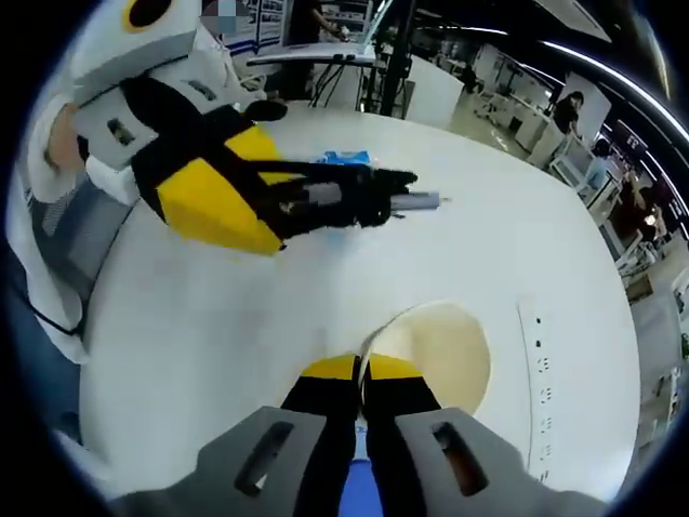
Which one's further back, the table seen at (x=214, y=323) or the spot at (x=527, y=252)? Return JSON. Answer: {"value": "spot at (x=527, y=252)"}
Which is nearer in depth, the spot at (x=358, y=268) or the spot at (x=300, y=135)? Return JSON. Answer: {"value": "spot at (x=358, y=268)"}
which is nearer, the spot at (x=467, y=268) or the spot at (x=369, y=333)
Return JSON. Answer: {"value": "spot at (x=369, y=333)"}
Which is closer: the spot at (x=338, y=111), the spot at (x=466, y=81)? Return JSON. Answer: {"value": "spot at (x=338, y=111)"}
